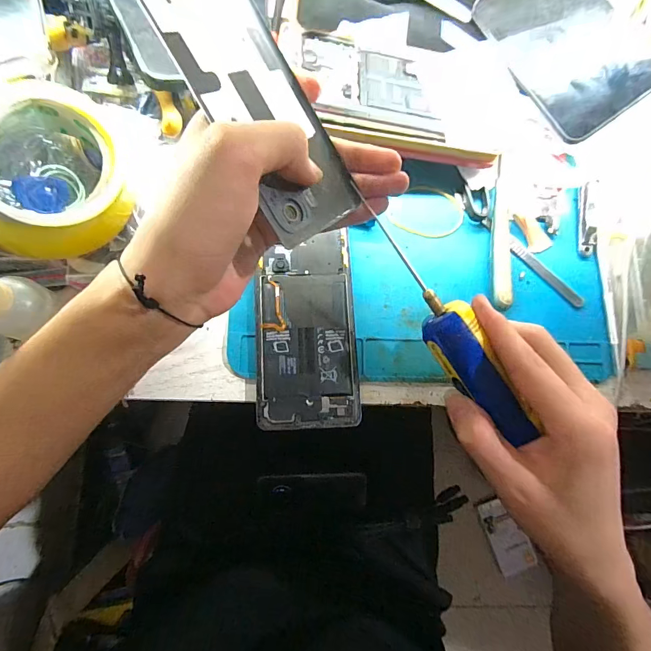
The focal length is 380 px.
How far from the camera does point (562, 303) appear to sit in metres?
0.32

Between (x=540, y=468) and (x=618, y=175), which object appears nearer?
(x=540, y=468)

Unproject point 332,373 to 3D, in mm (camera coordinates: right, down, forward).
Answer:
(5, 35, 277)

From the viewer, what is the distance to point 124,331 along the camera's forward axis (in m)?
0.18

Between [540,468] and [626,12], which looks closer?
[540,468]

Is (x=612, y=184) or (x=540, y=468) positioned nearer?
(x=540, y=468)

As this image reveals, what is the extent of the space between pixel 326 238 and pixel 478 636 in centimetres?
128.6

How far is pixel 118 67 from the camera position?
278 mm

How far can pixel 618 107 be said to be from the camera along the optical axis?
31.0 centimetres

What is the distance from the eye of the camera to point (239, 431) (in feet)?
1.55

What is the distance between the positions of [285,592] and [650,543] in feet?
3.77

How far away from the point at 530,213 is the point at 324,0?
230mm

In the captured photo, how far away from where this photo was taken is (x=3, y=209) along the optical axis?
0.20 m

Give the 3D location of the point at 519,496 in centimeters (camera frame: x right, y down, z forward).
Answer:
(10.9, 9.7, 22.1)

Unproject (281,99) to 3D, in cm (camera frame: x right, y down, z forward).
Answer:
(-2.5, -12.5, 21.3)

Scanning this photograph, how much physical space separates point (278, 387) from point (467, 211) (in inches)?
8.28

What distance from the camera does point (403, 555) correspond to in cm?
48.8

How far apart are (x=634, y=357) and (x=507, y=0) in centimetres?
30.2

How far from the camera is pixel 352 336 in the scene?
285 millimetres

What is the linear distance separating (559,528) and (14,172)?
38.2cm

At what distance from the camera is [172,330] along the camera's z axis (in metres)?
0.20

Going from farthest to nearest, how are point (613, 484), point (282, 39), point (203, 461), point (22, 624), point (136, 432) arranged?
point (136, 432) > point (22, 624) > point (203, 461) > point (282, 39) > point (613, 484)

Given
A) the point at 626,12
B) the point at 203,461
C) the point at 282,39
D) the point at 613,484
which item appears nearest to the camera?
the point at 613,484
